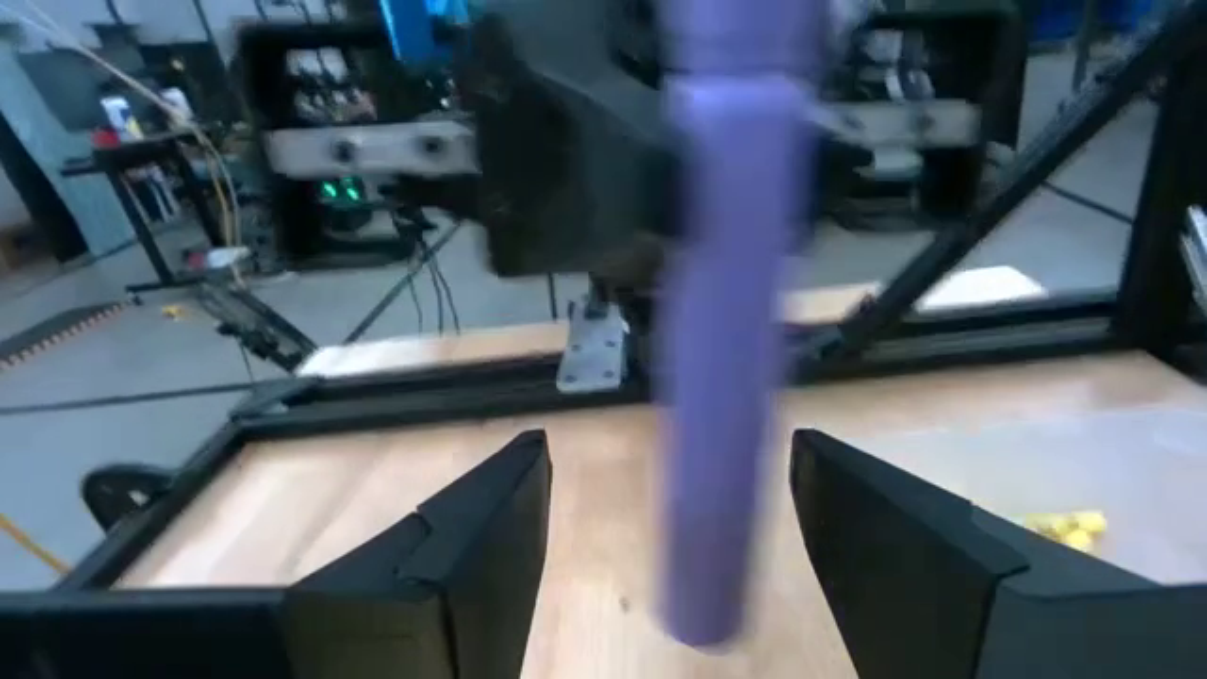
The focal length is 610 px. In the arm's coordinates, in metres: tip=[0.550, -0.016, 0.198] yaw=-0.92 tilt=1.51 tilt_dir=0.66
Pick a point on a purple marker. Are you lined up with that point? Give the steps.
Purple marker: pixel (740, 55)
Where the gripper would land if lowered straight down: (664, 451)
Error right in the picture: about 0.016 m
Error up in the picture: about -0.007 m, after correcting for the viewing angle (in raw pixels, the point is above the landing spot)
Picture right, in the arm's axes = (cos(yaw), sin(yaw)) = (cos(-0.92), sin(-0.92)) = (0.606, -0.796)
Picture up, in the arm's axes = (-sin(yaw), cos(yaw)) = (0.796, 0.606)
Move = error right * picture right + error up * picture up = 0.016 * (0.606, -0.796) + (-0.007) * (0.796, 0.606) = (0.004, -0.017) m
Target = tip + move = (0.550, -0.016) + (0.004, -0.017) = (0.554, -0.033) m
Length of the move = sqrt(0.004^2 + (-0.017)^2) = 0.017 m
Lined up (within 0.02 m)? 0.017 < 0.02, so yes
